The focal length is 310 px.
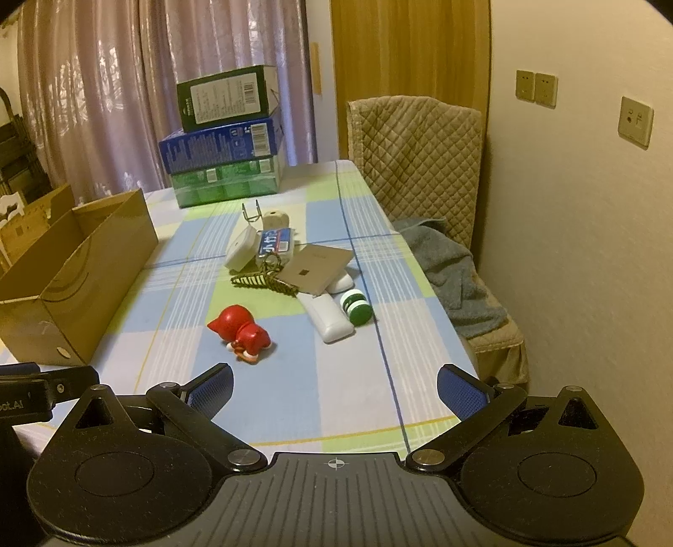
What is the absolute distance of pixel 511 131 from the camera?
753 mm

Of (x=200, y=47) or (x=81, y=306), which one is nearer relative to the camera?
(x=81, y=306)

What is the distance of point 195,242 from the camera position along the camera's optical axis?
0.577 m

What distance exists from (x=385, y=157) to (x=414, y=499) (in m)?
0.900

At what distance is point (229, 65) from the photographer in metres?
1.255

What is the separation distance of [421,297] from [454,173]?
646 mm

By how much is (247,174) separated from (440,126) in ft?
1.852

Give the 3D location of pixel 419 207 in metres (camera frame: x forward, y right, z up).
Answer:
(0.928, 0.263, 0.256)

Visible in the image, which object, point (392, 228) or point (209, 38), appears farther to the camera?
point (209, 38)

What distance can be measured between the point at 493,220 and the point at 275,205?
73.5 cm

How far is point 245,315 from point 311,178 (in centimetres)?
53.9

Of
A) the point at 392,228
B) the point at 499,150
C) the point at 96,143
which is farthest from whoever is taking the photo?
the point at 96,143

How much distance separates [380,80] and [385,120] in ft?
0.420

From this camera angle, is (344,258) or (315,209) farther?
(315,209)

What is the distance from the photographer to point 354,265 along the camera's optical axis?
47.9 centimetres

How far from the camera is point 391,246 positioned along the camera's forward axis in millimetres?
512

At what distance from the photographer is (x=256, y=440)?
0.269 metres

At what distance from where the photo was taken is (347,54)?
68.9 cm

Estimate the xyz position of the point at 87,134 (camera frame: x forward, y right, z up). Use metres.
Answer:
(1.268, -1.473, 0.929)

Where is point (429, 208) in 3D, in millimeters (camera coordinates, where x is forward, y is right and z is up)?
(931, 295, 255)

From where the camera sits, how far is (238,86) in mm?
548

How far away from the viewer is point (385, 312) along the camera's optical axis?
39.4 cm

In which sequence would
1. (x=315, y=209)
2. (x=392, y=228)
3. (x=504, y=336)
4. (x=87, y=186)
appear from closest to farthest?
(x=392, y=228), (x=315, y=209), (x=504, y=336), (x=87, y=186)
